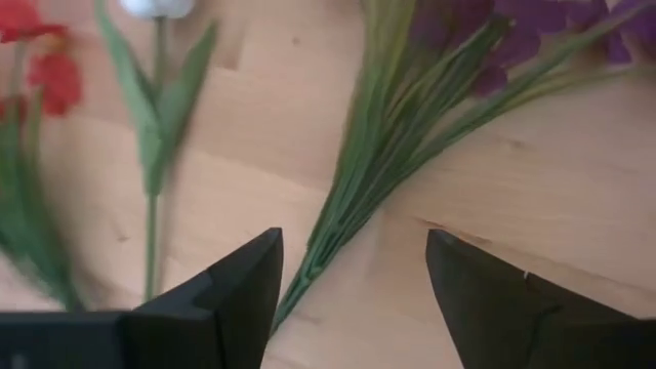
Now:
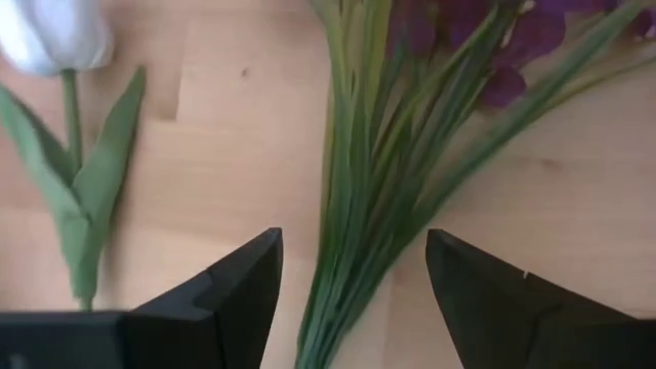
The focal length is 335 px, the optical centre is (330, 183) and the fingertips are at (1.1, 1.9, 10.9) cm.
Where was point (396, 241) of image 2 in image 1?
[391, 184]
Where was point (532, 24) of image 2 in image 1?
[516, 37]
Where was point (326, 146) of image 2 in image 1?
[350, 107]
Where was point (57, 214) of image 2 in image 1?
[141, 128]
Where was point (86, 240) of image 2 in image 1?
[158, 152]
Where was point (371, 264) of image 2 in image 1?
[369, 196]
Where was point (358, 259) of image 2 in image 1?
[360, 192]
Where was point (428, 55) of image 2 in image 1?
[439, 50]
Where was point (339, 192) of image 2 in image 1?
[354, 142]
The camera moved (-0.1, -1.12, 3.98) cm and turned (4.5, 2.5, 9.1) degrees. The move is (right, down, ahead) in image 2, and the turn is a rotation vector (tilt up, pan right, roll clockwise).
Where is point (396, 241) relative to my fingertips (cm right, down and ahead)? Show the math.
In image 1: (391, 184)
Lens distortion: small
With the camera's turn undone = (391, 184) rotated by (-4.5, -2.5, -9.1) degrees = (378, 202)
Shift in y = 202 - 241 = -39 px
Pixels from centre = 202 - 183 = 19 px
Depth = (focal length * move down - pixels from centre * move ahead) / shift = (335 * (-1.12) - 19 * 3.98) / (-39) = (-375.2 - 75.62) / (-39) = -450.82 / (-39) = 11.6 cm
Right of the camera = (x - centre x) * depth / focal length = (396 - 330) * 11.6 / 335 = 2.3 cm
Down from the camera = (y - centre y) * depth / focal length = (241 - 183) * 11.6 / 335 = 2.0 cm
From the fingertips = (right, down, depth) - fingertips = (2.3, 2.0, 11.6) - (1.1, 1.9, 10.9) = (1.2, 0.1, 0.7) cm
Would the fingertips close on that exact spot? maybe
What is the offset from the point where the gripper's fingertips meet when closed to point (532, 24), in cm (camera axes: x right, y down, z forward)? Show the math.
In image 1: (516, 37)
Lens distortion: small
With the camera's turn undone = (516, 37) rotated by (-4.5, -2.5, -9.1) degrees = (470, 45)
Shift in x = 470 - 532 = -62 px
Pixels from centre = 470 - 330 = 140 px
Depth = (focal length * move right - pixels from centre * move ahead) / shift = (335 * (-0.1) - 140 * 3.98) / (-62) = (-33.5 - 557.2) / (-62) = -590.7 / (-62) = 9.5 cm
Right of the camera = (x - centre x) * depth / focal length = (532 - 330) * 9.5 / 335 = 5.7 cm
Down from the camera = (y - centre y) * depth / focal length = (24 - 183) * 9.5 / 335 = -4.5 cm
From the fingertips = (right, down, depth) - fingertips = (5.7, -4.5, 9.5) - (1.1, 1.9, 10.9) = (4.6, -6.4, -1.4) cm
Would the fingertips close on that exact spot? no
